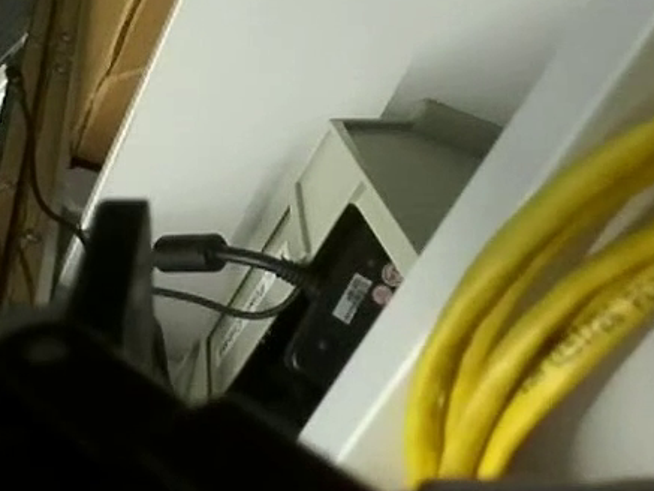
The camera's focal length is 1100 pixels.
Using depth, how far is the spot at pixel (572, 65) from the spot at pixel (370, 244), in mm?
Measured point to point, the spot at pixel (572, 65) and the spot at pixel (370, 244) are 292 millimeters apart.
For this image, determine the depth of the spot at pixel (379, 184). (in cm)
The spot at pixel (379, 184) lies at roughly 44.6 centimeters from the camera.
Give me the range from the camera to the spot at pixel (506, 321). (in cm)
The estimated depth of the spot at pixel (506, 321) from the camera is 16.6 centimeters.
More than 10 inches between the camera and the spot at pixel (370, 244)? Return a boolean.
True
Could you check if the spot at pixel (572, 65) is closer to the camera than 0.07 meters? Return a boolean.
False
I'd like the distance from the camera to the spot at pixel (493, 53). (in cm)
The camera sees the spot at pixel (493, 53) at a depth of 51.1 centimeters.
